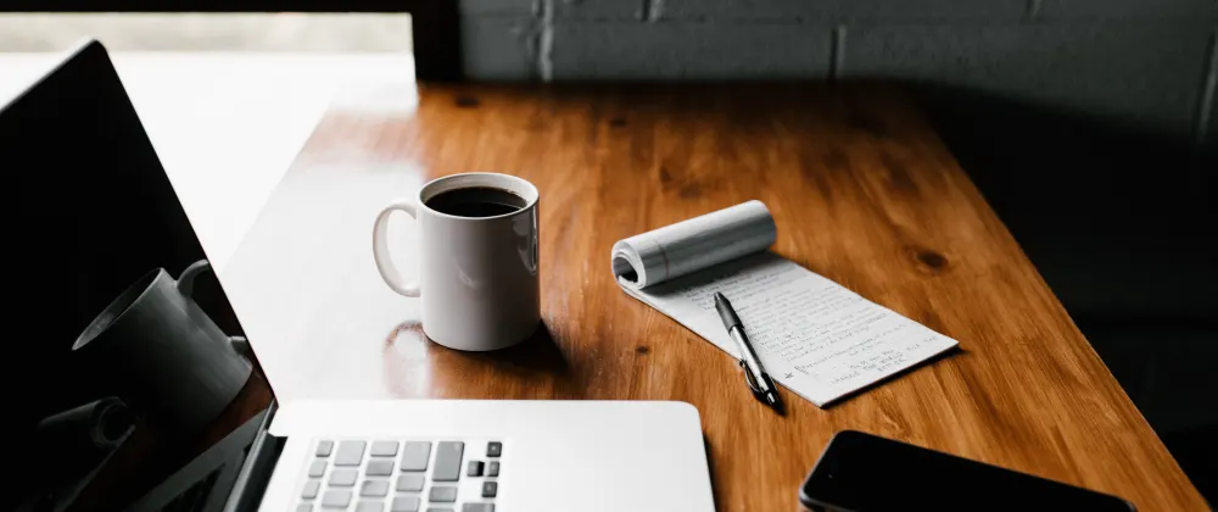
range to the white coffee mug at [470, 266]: 40.0 inches.
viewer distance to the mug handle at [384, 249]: 42.4 inches.
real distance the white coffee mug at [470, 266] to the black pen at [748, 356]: 7.2 inches.
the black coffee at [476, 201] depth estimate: 41.4 inches.
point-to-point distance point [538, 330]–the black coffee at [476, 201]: 3.8 inches.
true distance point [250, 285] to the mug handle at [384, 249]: 4.4 inches.
